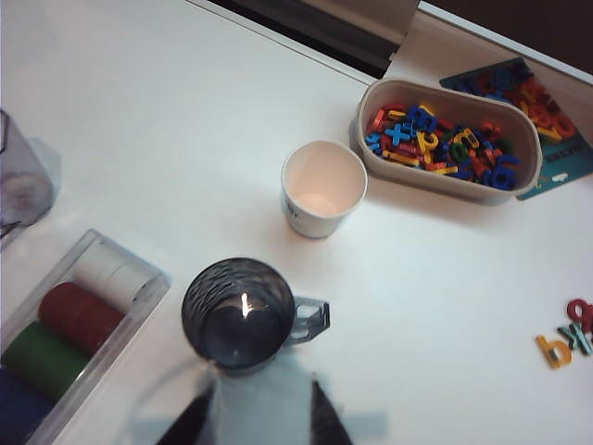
1. Relative to the hand, does the white paper cup at pixel (324, 175) fall on the left or right?
right
2. Is the gripper going to be short of the white paper cup at pixel (324, 175) even after moving 5.5 inches in the direction it points?
yes
